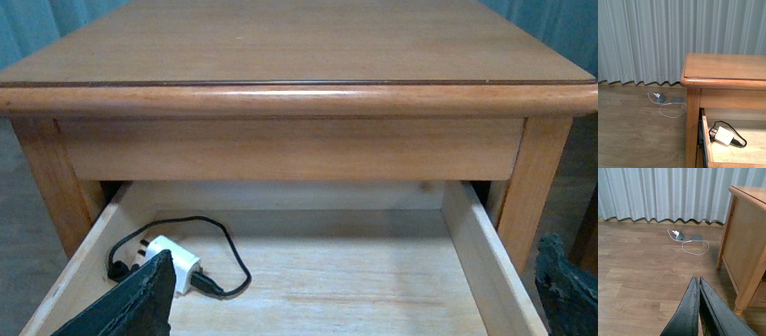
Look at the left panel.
Operator: In camera terms, does the TCP go up or down to point at the drawer at (322, 307)?
Robot: Down.
Operator: How far past the fingertips, in the pointing direction, is the drawer at (322, 307)?
Robot: 19.7 cm.
